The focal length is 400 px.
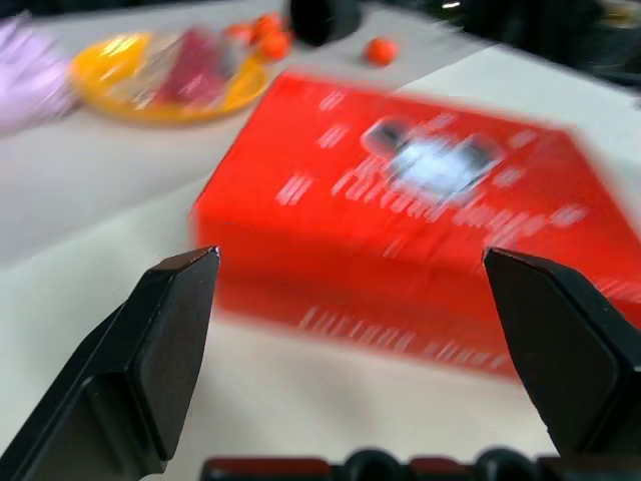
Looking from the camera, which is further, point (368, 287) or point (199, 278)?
point (368, 287)

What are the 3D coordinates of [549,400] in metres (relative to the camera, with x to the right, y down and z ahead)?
(0.044, 0.030, 0.075)

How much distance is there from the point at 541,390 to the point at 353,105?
205 mm

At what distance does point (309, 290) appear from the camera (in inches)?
7.38

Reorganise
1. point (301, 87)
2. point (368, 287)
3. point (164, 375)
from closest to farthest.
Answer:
point (164, 375) → point (368, 287) → point (301, 87)

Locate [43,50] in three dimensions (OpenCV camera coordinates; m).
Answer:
(-0.228, -0.160, 0.318)

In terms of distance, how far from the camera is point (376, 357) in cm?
20.5

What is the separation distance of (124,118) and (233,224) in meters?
0.25

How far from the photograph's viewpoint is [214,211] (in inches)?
6.68

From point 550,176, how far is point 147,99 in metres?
0.33

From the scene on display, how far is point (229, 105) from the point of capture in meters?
0.36

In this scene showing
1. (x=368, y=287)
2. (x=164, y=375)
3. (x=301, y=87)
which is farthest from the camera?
(x=301, y=87)

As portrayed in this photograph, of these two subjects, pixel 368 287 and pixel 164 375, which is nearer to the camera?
pixel 164 375

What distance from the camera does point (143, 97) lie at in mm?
355

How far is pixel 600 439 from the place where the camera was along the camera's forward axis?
65 mm

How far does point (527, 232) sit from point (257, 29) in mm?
450

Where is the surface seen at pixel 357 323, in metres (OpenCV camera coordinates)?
(0.018, 0.040, 0.198)

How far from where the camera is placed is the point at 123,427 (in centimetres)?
6.2

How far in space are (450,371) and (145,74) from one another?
37.7cm

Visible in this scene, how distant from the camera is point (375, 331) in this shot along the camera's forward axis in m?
0.20

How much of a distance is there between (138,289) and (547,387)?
0.08m

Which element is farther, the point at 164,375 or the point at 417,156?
the point at 417,156

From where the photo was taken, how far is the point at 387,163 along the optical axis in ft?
0.67
